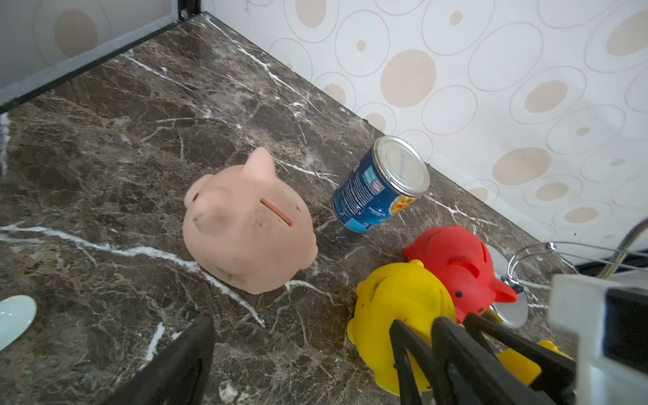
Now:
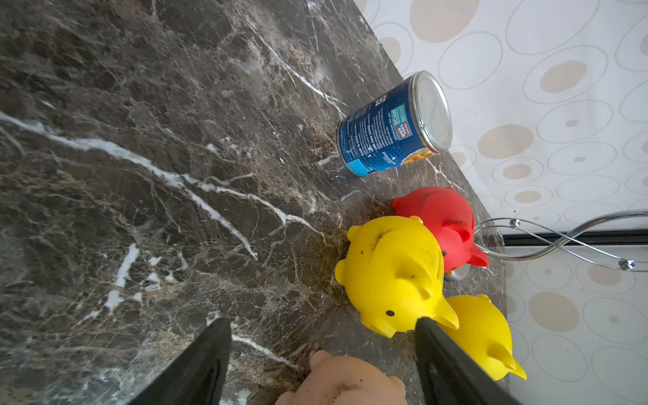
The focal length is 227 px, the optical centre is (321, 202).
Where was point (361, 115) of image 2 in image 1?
[346, 181]
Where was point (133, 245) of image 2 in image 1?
[160, 324]
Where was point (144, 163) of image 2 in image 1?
[172, 257]
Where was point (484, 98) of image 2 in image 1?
[477, 134]
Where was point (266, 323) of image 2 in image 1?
[277, 393]
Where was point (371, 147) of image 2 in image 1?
[358, 205]
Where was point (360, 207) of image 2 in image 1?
[366, 262]
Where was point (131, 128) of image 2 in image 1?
[164, 234]
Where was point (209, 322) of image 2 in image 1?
[221, 392]
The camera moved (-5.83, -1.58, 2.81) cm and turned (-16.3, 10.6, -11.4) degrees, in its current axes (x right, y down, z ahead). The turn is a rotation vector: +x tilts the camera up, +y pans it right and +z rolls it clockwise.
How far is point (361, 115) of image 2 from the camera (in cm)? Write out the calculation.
Match in image 1: (346, 181)
Lens distortion: small
Without the rotation = (346, 181) rotated by (16.3, -10.6, 11.4) degrees = (315, 114)
Shift in x = 315 − 361 = -46 px
Pixels from centre = 315 − 321 = -6 px
Depth = (focal length × move right − pixels from centre × move ahead) ÷ shift = (227 × (-5.83) − (-6) × 2.81) ÷ (-46) = (-1323.41 − (-16.86)) ÷ (-46) = -1306.55 ÷ (-46) = 28.4 cm
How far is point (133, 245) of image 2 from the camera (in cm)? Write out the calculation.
Match in image 1: (160, 324)
Lens distortion: small, but non-square pixels can throw off triangulation
Depth by eye ≈ 15.5 cm
